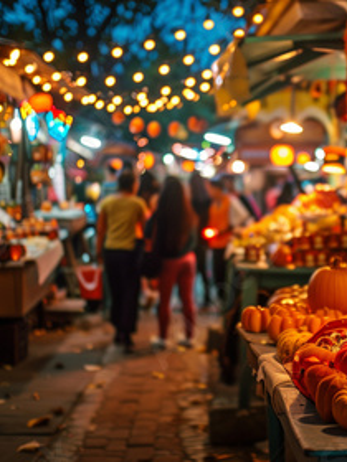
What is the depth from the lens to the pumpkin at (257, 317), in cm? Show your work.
Opposite edges: (240, 319), (270, 319)
Physical size across the line of sight ≈ 20.9 cm
Size in the image = 270 - 240 = 30 px
Focal length ≈ 810 px
Depth = focal length · physical size / size in the image = 810 · 20.9 / 30 = 564.3 cm
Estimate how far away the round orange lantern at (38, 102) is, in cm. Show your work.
Opposite edges: (27, 101), (53, 101)
Physical size across the line of sight ≈ 27.0 cm
Size in the image = 53 - 27 = 26 px
Depth = focal length · physical size / size in the image = 810 · 27.0 / 26 = 841.2 cm
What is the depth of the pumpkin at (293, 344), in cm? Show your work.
Opposite edges: (308, 332), (280, 361)
Physical size across the line of sight ≈ 23.4 cm
Size in the image = √((308 - 280)² + (361 - 332)²) = 40 px
Depth = focal length · physical size / size in the image = 810 · 23.4 / 40 = 473.9 cm
